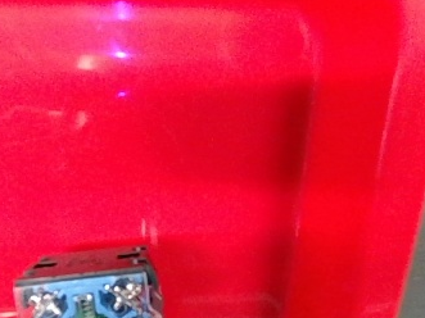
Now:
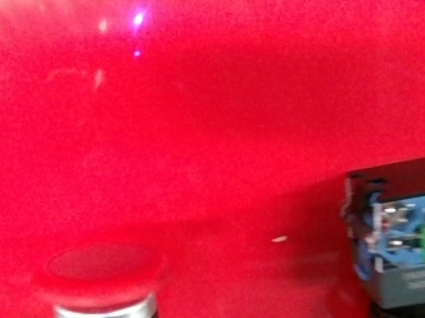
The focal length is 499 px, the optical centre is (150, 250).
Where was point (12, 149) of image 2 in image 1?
out of view
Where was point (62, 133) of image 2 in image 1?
out of view
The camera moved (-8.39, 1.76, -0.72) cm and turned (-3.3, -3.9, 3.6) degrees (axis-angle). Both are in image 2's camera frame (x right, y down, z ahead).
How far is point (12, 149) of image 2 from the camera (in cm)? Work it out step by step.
Same point in image 1: out of view, so can't triangulate
Estimated depth ~ 17.0 cm
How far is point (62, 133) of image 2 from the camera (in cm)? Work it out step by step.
Same point in image 1: out of view, so can't triangulate
Estimated depth ~ 16.7 cm
